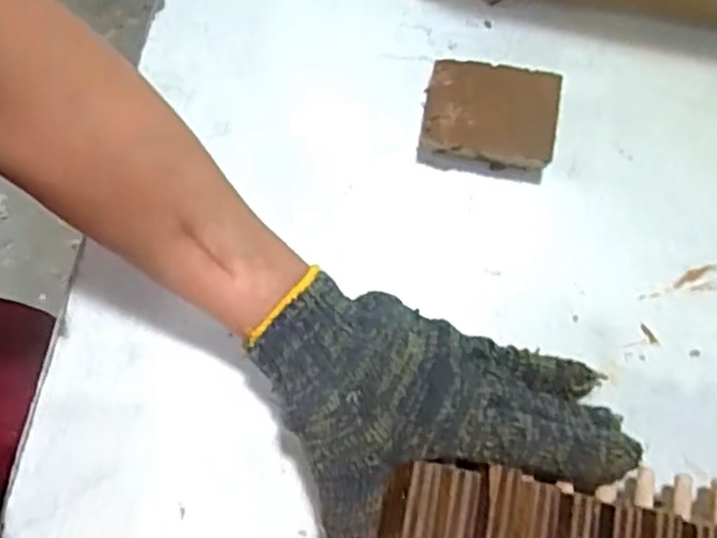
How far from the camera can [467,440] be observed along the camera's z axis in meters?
0.319

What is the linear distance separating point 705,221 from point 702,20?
116 mm

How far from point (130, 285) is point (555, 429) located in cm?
23.0

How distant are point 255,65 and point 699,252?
26.9cm

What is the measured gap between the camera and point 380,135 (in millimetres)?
414

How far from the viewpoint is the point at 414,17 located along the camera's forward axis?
428 mm

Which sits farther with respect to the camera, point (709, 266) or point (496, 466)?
point (709, 266)

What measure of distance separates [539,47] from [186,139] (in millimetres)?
215

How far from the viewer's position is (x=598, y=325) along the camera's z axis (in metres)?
0.390

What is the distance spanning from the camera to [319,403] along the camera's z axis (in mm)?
322

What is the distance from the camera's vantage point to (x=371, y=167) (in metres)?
0.412

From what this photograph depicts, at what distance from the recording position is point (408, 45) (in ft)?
1.395

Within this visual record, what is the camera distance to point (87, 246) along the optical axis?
0.401 metres

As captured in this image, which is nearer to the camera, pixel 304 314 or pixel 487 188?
pixel 304 314

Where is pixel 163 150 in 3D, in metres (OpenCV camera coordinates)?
(-0.083, -0.050, 0.312)

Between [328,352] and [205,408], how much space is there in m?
0.092

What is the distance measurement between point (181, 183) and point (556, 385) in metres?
0.207

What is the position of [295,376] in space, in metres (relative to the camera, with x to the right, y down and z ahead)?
(-0.028, 0.048, 0.328)

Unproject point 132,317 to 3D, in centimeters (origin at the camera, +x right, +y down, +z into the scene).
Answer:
(-12.1, 2.6, 39.3)

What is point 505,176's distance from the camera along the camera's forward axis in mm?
408

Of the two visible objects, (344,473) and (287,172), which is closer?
(344,473)
